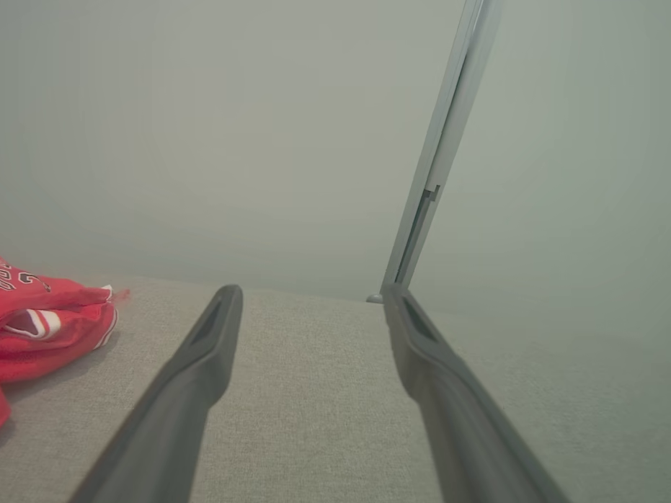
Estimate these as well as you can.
Question: Give the depth of the surface at (301, 414) relative to the camera.
Answer: ~280 mm

Question: Give the depth of the surface at (138, 334) relative to the camera.
Answer: ~325 mm

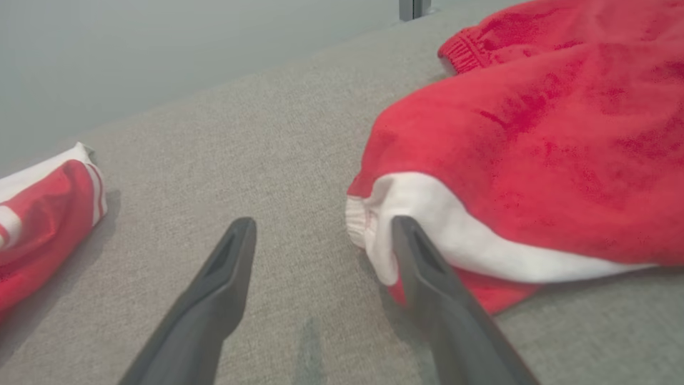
Question: Give the depth of the surface at (521, 17) relative to the camera.
Answer: ~230 mm

Question: Give the depth of the surface at (297, 83) relative to the camera.
Answer: ~305 mm

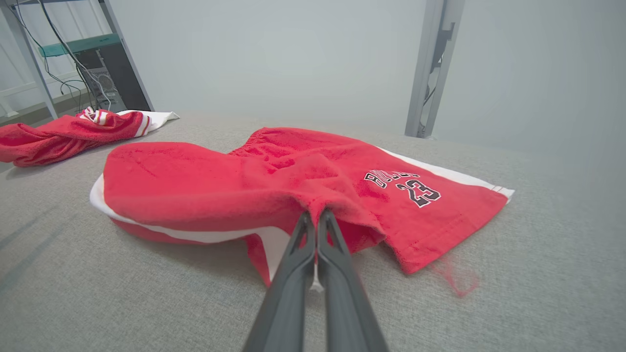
Question: Give the depth of the surface at (109, 291) relative to the camera.
Answer: ~186 mm

Question: Give the depth of the surface at (152, 264) relative to the camera.
Answer: ~200 mm

